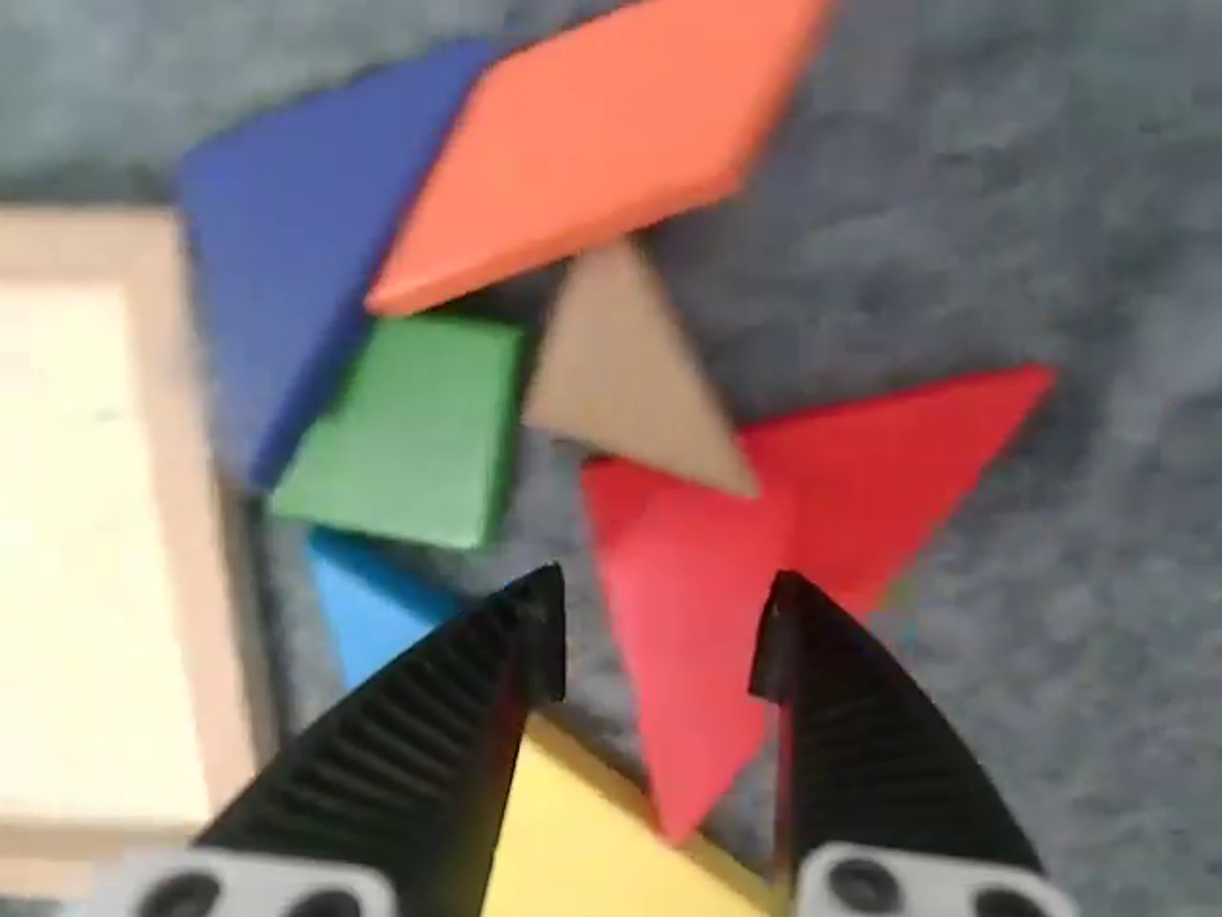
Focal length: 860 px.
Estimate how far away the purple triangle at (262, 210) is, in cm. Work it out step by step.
True size ≈ 3.1 cm
Endpoints: (180, 171), (376, 266)
Size in the image = √((376 - 180)² + (266 - 171)²) = 218 px
Distance from the camera = focal length × true size / size in the image = 860 × 3.1 / 218 = 12.2 cm
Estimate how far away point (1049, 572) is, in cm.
13.5
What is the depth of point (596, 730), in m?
0.15
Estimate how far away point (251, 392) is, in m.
0.11
